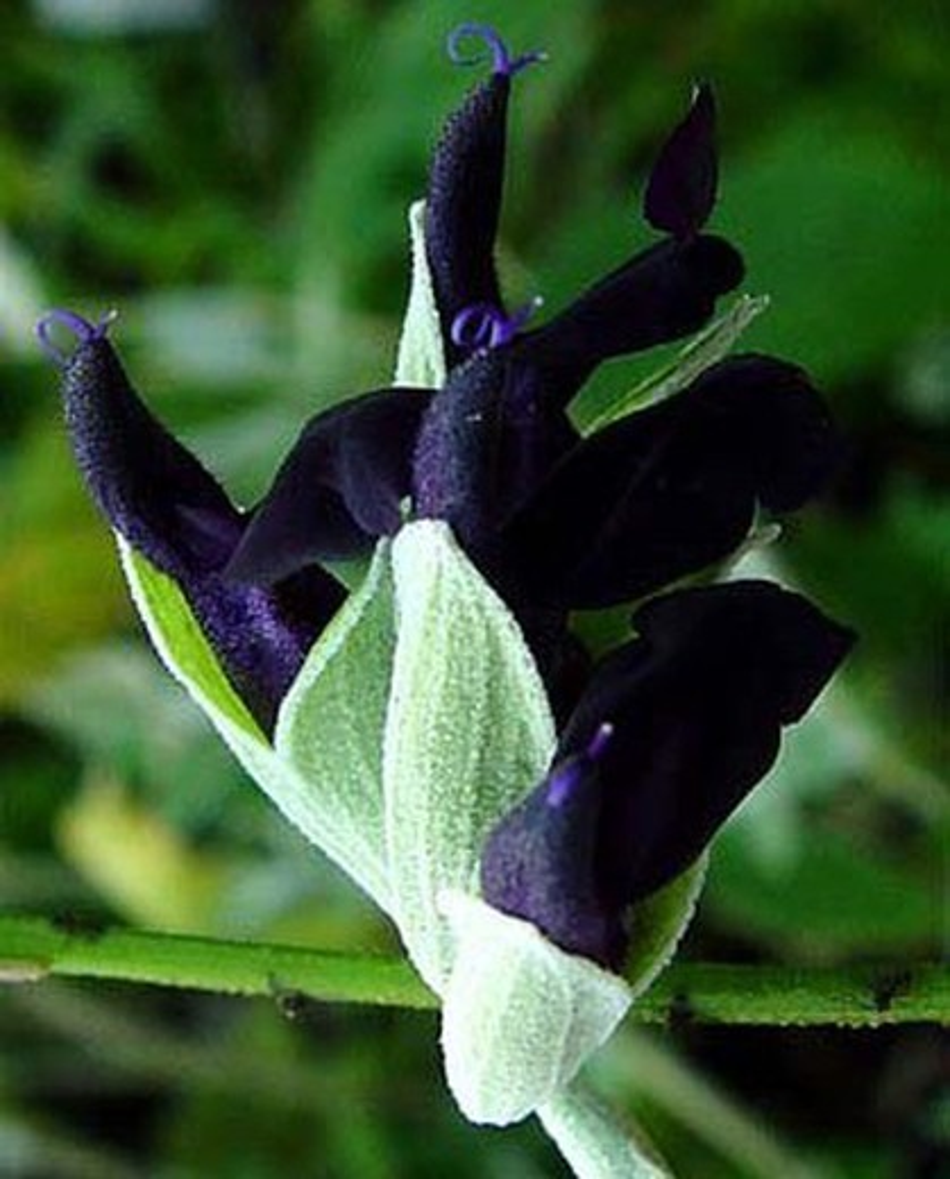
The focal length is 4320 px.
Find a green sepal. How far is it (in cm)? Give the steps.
Pixel: (300, 715)
Edge pixels: (119, 538), (386, 905)
Span in pixels = √((386 − 119)² + (905 − 538)²) = 454 px
Actual span ≈ 1.4 cm
Depth = focal length × actual span ÷ span in pixels = 4320 × 1.4 ÷ 454 = 13.3 cm
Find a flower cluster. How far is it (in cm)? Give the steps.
Pixel: (531, 524)
Edge pixels: (69, 316), (740, 796)
Span in pixels = √((740 − 69)² + (796 − 316)²) = 825 px
Actual span ≈ 2.5 cm
Depth = focal length × actual span ÷ span in pixels = 4320 × 2.5 ÷ 825 = 13.1 cm
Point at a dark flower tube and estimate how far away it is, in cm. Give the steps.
Pixel: (184, 522)
Edge pixels: (44, 323), (293, 676)
Span in pixels = √((293 − 44)² + (676 − 323)²) = 432 px
Actual span ≈ 1.3 cm
Depth = focal length × actual span ÷ span in pixels = 4320 × 1.3 ÷ 432 = 13.0 cm
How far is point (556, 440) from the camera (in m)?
0.13
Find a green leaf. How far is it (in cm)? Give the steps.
Pixel: (452, 733)
Edge pixels: (438, 987), (447, 529)
Span in pixels = √((447 − 438)² + (987 − 529)²) = 458 px
Actual span ≈ 1.4 cm
Depth = focal length × actual span ÷ span in pixels = 4320 × 1.4 ÷ 458 = 13.2 cm
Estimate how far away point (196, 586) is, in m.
0.13
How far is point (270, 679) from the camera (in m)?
0.13
